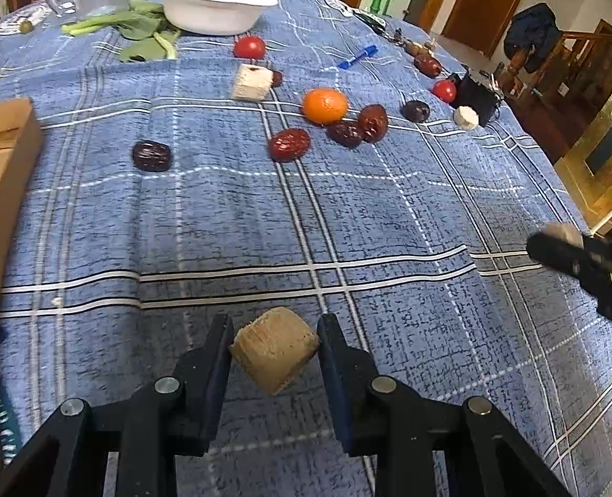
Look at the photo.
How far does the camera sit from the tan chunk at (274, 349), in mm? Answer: Around 98 mm.
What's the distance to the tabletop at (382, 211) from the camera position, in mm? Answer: It's roughly 212 mm from the lens.
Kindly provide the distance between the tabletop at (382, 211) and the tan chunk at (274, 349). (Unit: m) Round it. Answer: It comes to 0.14 m.
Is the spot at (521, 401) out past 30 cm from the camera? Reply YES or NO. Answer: NO.
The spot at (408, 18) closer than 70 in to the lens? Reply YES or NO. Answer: YES.
